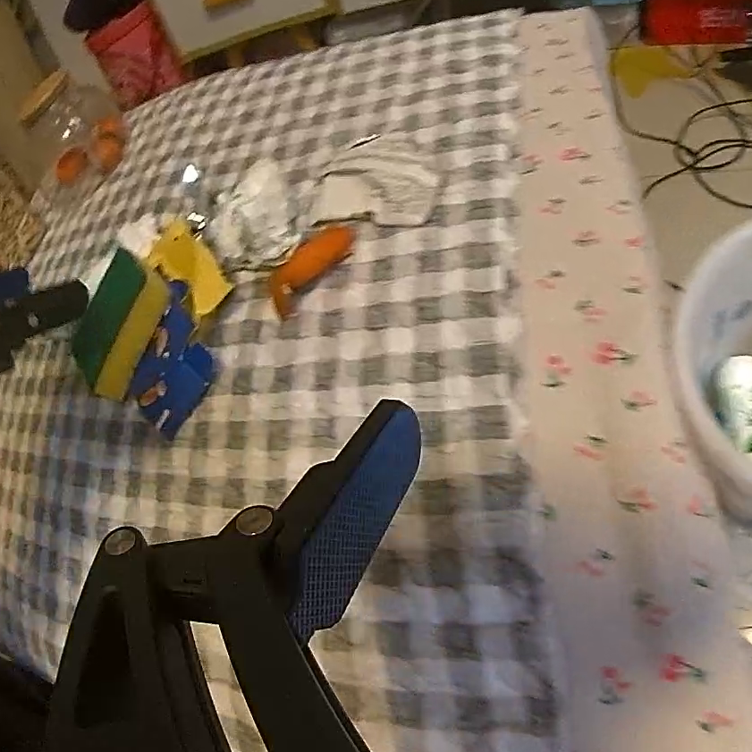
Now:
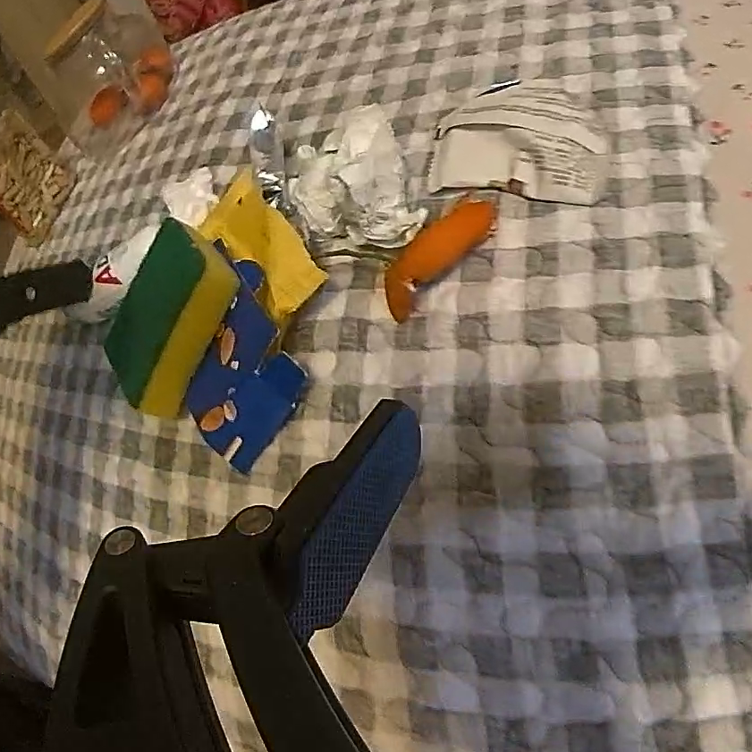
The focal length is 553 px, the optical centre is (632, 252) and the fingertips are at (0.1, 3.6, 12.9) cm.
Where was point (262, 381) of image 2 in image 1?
[185, 365]
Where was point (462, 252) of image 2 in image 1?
[327, 266]
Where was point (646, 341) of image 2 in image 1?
[449, 322]
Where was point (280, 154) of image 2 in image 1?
[205, 200]
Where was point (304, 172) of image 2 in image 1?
[221, 212]
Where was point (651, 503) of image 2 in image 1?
[442, 442]
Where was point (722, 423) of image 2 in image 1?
[500, 381]
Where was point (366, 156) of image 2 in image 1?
[259, 196]
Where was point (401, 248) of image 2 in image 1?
[283, 264]
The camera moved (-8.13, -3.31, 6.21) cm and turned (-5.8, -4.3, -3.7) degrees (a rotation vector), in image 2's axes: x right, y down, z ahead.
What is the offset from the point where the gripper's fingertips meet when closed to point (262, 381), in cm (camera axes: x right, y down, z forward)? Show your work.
Match in image 1: (185, 365)
Lens distortion: significant, but it mostly cancels in the depth
With the camera's turn undone = (185, 365) rotated by (5.8, 4.3, 3.7) degrees = (251, 277)
Shift in y = 277 − 381 = -104 px
Pixels from centre = 277 − 252 = 25 px
Depth = (focal length × move down − pixels from centre × move ahead) / shift = (553 × (-3.31) − 25 × 6.21) / (-104) = (-1830.43 − 155.25) / (-104) = -1985.68 / (-104) = 19.1 cm
Right of the camera ≈ -15.7 cm
Down from the camera ≈ 5.4 cm
Offset = (right, down, depth) − fingertips = (-15.7, 5.4, 19.1) − (0.1, 3.6, 12.9) = (-15.8, 1.8, 6.2) cm
Between the fingers? no
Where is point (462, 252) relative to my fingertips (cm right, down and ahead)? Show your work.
Match in image 1: (327, 266)
Lens distortion: too large to triangulate
Depth ≈ 23.9 cm
Right of the camera ≈ -7.6 cm
Down from the camera ≈ 0.0 cm
Offset = (right, down, depth) − fingertips = (-7.6, 0.0, 23.9) − (0.1, 3.6, 12.9) = (-7.7, -3.6, 11.0) cm
Between the fingers? no
